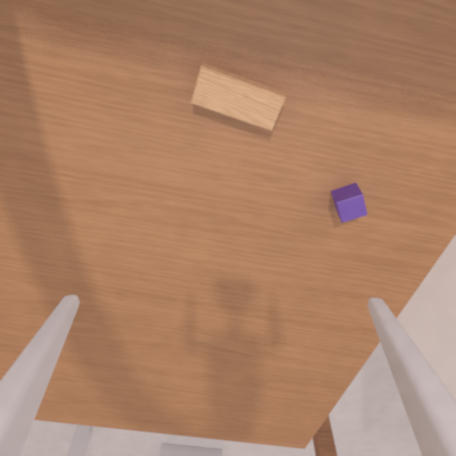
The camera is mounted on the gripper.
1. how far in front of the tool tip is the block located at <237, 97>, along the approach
26.1 centimeters
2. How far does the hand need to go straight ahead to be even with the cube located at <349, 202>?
24.7 centimeters
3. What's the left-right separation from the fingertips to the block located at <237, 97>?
Right by 1.0 centimeters
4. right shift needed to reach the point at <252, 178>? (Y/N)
Y
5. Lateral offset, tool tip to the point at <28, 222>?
Left by 24.9 centimeters
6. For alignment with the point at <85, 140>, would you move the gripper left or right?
Left
